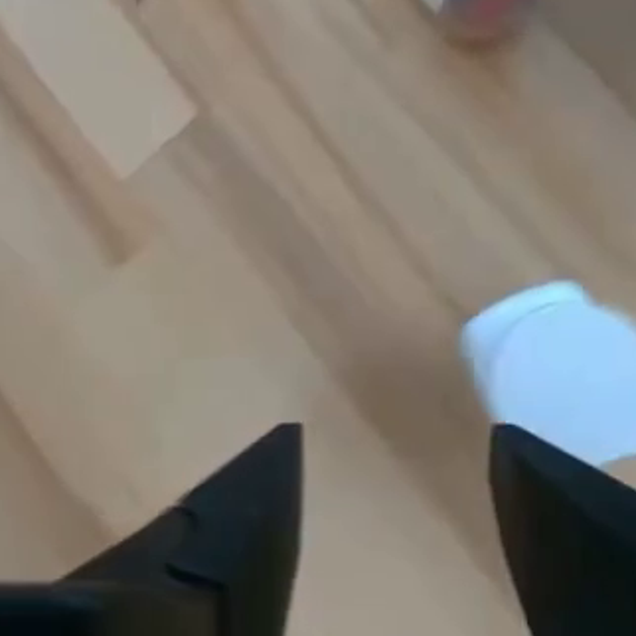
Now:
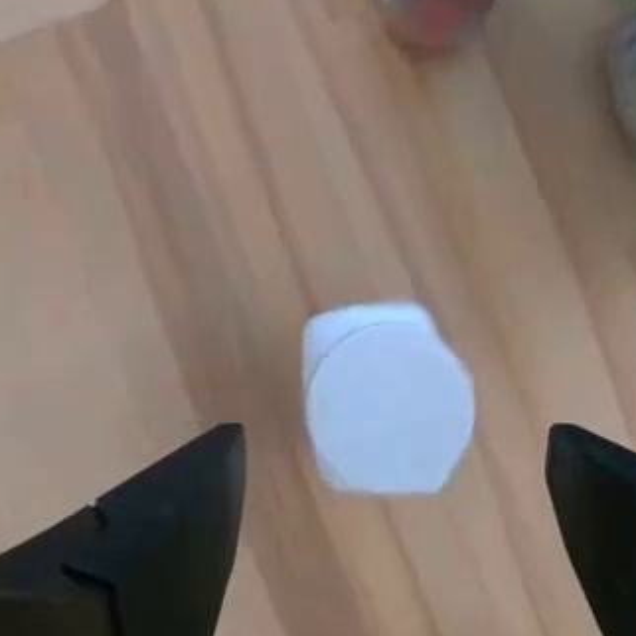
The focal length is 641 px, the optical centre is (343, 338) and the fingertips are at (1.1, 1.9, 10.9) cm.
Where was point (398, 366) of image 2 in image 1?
[566, 345]
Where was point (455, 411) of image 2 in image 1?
[634, 369]
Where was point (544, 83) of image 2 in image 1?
[616, 25]
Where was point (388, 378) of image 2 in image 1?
[561, 356]
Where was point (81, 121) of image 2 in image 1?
[208, 219]
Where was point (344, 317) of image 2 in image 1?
[497, 314]
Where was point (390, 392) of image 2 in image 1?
[567, 368]
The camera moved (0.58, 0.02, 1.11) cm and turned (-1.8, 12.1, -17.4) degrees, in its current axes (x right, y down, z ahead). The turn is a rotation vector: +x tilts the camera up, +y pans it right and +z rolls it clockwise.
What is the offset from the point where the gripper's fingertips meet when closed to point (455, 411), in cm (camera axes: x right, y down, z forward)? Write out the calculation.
Same point in image 1: (634, 369)
Lens distortion: small, but the parallax is too slight for a reliable depth
Depth ≈ 14.7 cm
Right of the camera = (x − centre x) × depth / focal length = (455 − 343) × 14.7 / 641 = 2.6 cm
Down from the camera = (y − centre y) × depth / focal length = (411 − 338) × 14.7 / 641 = 1.7 cm
Offset = (right, down, depth) − fingertips = (2.6, 1.7, 14.7) − (1.1, 1.9, 10.9) = (1.5, -0.2, 3.8) cm
If I closed now, would that point be between the fingertips? no
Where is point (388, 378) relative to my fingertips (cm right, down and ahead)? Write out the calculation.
Same point in image 1: (561, 356)
Lens distortion: small, but the parallax is too slight for a reliable depth
Depth ≈ 14.5 cm
Right of the camera = (x − centre x) × depth / focal length = (388 − 343) × 14.5 / 641 = 1.0 cm
Down from the camera = (y − centre y) × depth / focal length = (378 − 338) × 14.5 / 641 = 0.9 cm
Offset = (right, down, depth) − fingertips = (1.0, 0.9, 14.5) − (1.1, 1.9, 10.9) = (-0.1, -1.0, 3.6) cm
If I closed now, would that point be between the fingertips? no
